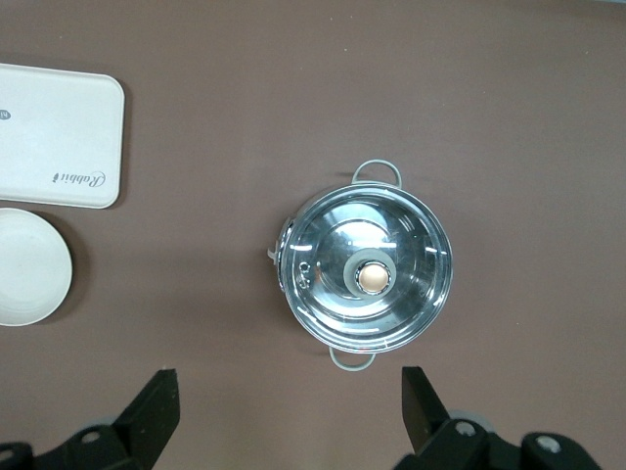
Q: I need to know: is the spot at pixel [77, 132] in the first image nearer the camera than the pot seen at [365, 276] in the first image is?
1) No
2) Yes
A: 1) No
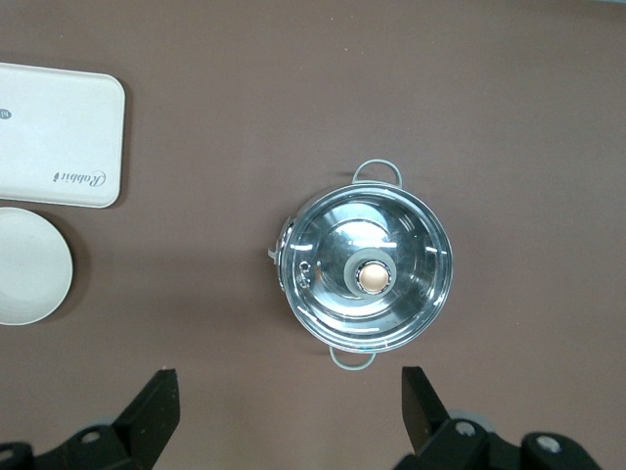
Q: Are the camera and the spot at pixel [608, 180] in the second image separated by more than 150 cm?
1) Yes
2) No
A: 2) No
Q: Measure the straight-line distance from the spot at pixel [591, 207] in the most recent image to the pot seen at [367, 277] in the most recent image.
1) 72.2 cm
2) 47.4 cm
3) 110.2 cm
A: 2) 47.4 cm
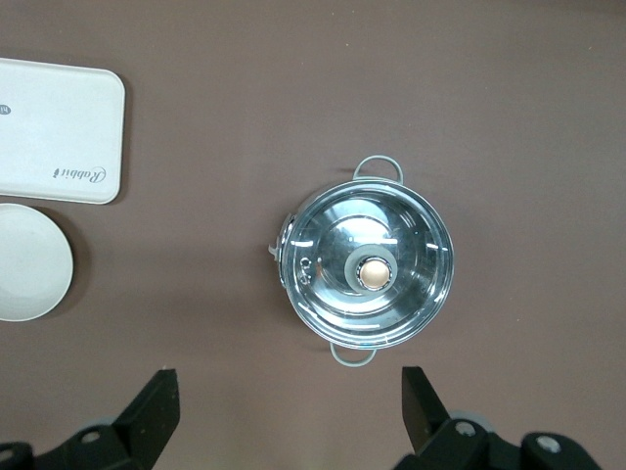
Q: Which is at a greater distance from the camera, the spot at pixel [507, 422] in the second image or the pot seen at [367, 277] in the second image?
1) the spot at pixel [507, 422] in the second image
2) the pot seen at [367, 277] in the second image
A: 1) the spot at pixel [507, 422] in the second image
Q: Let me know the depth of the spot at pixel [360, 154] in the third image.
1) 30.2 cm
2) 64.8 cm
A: 2) 64.8 cm
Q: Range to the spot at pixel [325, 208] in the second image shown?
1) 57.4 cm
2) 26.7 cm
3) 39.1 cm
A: 1) 57.4 cm
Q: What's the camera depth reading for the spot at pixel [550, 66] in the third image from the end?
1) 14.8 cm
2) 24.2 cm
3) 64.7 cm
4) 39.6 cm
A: 3) 64.7 cm
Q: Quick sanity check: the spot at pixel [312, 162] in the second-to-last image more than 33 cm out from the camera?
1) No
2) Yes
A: 2) Yes
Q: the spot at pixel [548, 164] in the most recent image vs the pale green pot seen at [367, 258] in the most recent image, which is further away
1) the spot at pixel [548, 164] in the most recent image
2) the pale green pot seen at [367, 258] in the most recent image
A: 1) the spot at pixel [548, 164] in the most recent image
